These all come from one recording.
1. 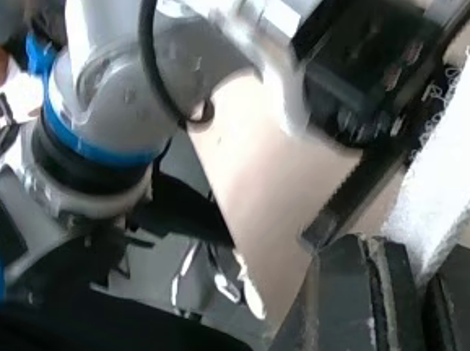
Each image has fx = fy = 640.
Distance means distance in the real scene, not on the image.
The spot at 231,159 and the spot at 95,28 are 15.7cm apart.
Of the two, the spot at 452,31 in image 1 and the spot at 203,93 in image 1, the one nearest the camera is the spot at 452,31 in image 1.
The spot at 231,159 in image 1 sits 40.1cm from the camera.
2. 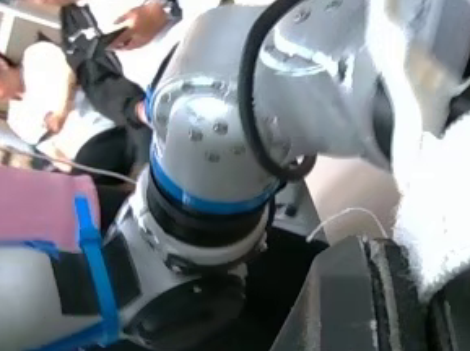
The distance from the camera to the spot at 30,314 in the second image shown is 30.0cm.
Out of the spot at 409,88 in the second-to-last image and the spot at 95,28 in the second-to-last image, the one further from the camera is the spot at 95,28 in the second-to-last image.
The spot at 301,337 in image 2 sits 6.6cm from the camera.
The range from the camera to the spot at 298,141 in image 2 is 23.1cm.
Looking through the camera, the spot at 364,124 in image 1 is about 18.9cm away.
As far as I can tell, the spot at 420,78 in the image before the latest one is 18.3cm from the camera.
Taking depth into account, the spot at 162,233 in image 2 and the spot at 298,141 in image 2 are 10.0cm apart.
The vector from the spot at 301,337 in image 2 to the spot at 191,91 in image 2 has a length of 18.4cm.
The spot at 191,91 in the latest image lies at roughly 24.2cm from the camera.
